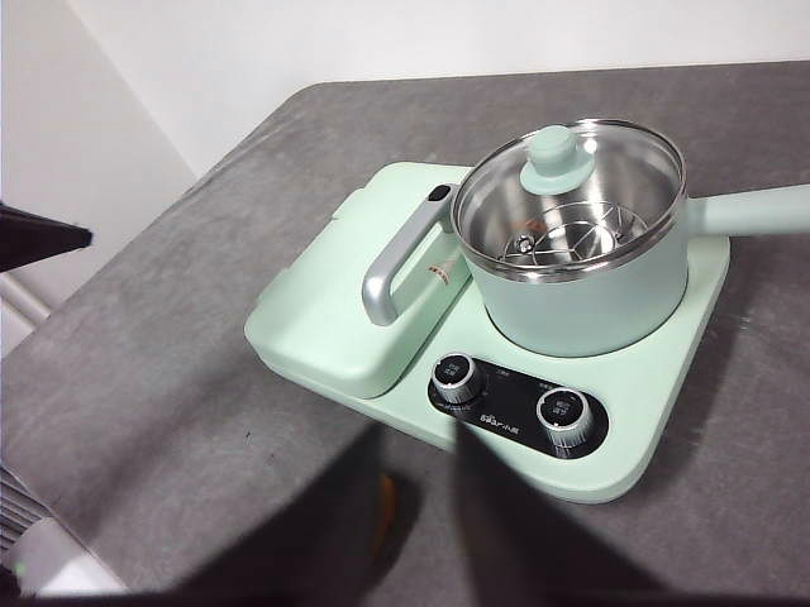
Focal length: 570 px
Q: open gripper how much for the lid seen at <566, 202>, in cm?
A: 10 cm
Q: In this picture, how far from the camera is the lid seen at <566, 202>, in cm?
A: 39 cm
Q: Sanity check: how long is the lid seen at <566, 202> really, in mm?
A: 150 mm
